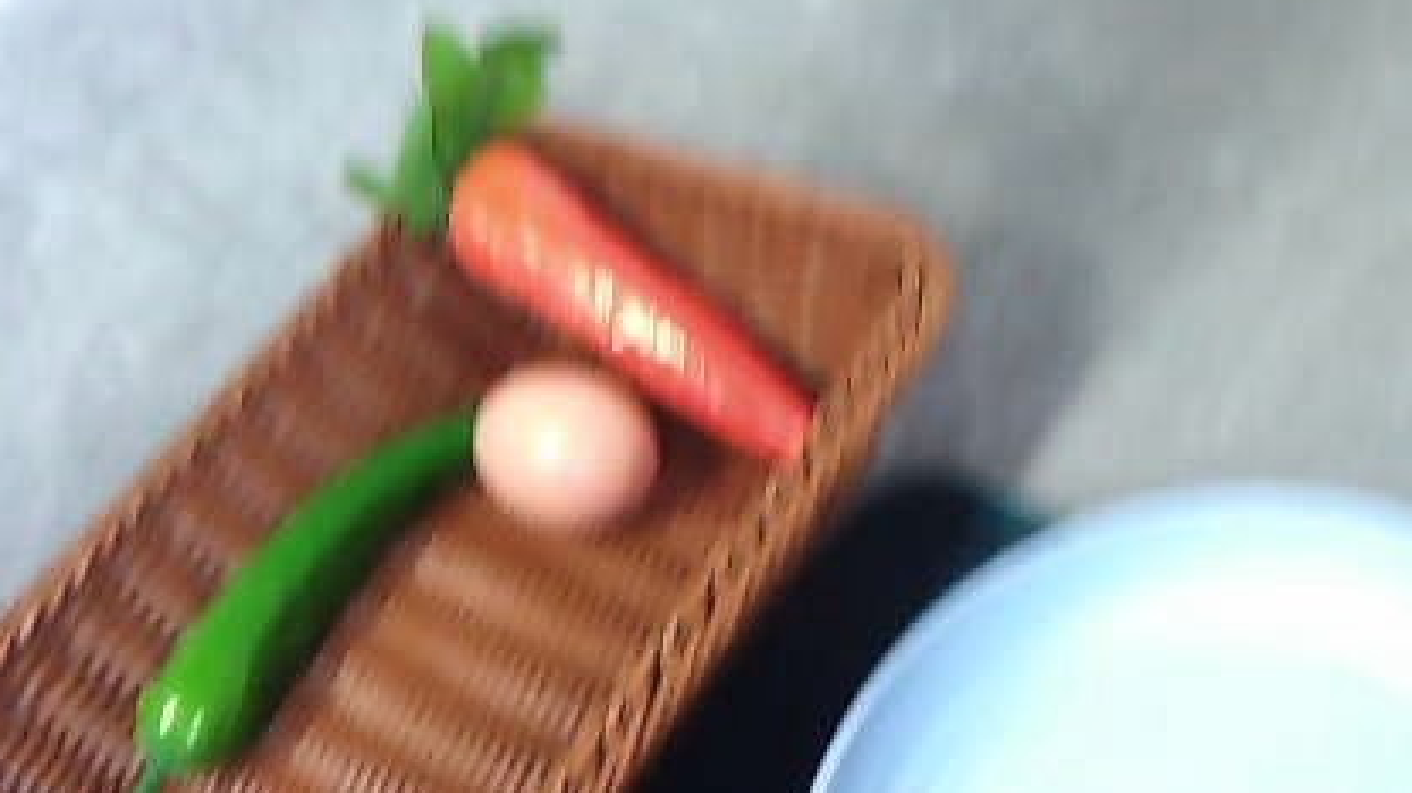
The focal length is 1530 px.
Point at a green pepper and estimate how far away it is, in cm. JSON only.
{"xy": [246, 648], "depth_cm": 42.0}
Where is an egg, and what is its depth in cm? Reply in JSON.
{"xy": [563, 444], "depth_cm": 42.9}
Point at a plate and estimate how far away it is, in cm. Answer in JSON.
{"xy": [1291, 743], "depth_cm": 36.8}
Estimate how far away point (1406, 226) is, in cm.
46.6
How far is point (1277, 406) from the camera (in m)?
0.439
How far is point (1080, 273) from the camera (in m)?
0.489
